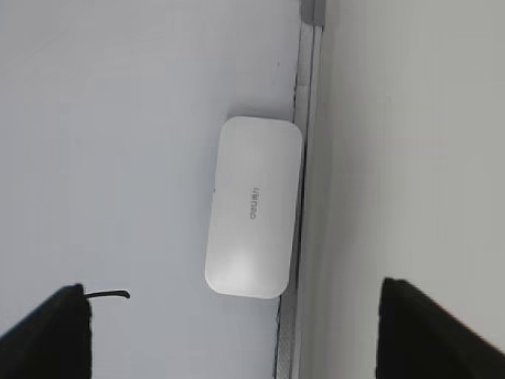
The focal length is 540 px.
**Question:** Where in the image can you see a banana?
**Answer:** This photo doesn't show any banana.

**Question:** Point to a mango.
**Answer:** I don't see a mango.

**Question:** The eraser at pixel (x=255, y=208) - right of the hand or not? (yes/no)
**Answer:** yes

